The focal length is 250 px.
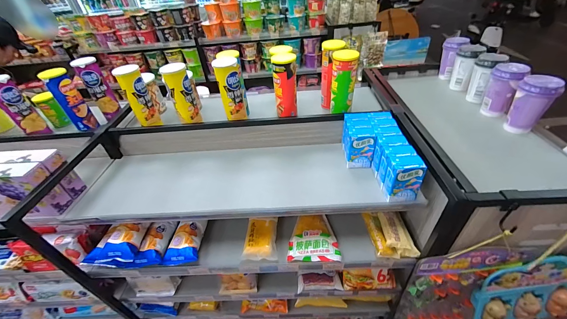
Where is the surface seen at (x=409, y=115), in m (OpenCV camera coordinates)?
(0.357, -0.124, 0.698)

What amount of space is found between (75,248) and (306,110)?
0.771 m

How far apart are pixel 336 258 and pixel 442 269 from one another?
24.2 cm

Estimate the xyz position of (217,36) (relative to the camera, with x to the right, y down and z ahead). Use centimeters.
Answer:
(-46.7, -87.1, 175.5)

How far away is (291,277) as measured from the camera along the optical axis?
0.802m

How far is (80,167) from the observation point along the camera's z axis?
730 mm

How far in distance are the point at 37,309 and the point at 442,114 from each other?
153.7 centimetres

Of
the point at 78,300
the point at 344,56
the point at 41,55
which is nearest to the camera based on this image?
the point at 344,56

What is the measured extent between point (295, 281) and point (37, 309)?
0.871 m

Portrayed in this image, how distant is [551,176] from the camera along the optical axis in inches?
24.42

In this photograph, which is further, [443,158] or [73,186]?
[73,186]

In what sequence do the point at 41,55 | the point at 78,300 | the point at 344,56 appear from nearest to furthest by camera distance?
the point at 344,56
the point at 78,300
the point at 41,55

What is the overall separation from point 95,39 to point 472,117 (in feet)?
7.432

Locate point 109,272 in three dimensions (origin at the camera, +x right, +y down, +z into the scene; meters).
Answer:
(-0.486, 0.316, 0.692)

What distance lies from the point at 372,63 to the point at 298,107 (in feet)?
3.701

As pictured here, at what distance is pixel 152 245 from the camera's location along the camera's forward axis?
2.206ft

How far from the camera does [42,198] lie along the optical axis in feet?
1.891

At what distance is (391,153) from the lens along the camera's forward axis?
56.7 centimetres

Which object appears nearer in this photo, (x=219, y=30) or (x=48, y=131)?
(x=48, y=131)

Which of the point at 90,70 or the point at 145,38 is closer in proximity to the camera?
the point at 90,70

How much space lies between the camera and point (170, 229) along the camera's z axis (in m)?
0.726

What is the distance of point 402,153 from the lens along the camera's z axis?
56.5 cm

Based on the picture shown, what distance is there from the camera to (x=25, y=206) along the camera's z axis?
52.3 centimetres
